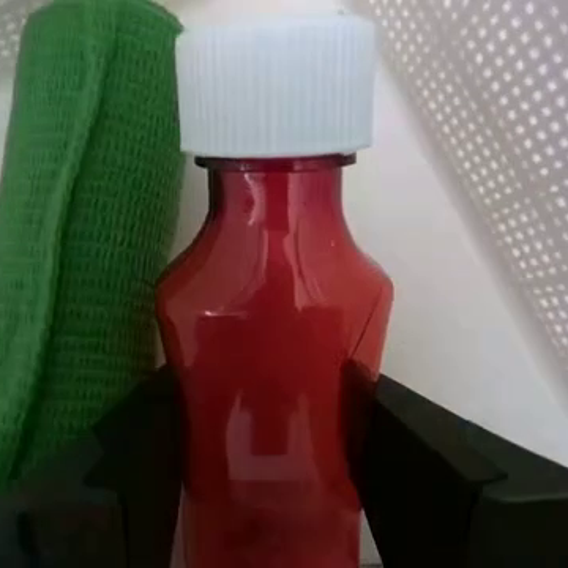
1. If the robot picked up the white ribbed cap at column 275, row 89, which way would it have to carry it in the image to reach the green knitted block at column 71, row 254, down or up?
Down
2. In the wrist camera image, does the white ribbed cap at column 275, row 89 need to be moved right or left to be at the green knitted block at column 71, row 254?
Left
